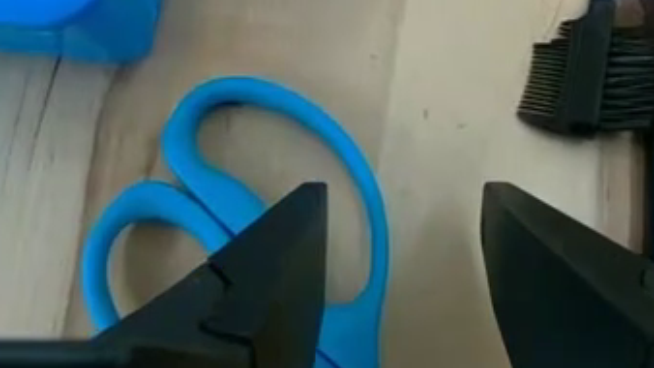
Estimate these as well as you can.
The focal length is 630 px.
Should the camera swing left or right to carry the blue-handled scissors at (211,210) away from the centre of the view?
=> Right
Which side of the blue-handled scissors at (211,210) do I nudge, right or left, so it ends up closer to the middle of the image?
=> Left
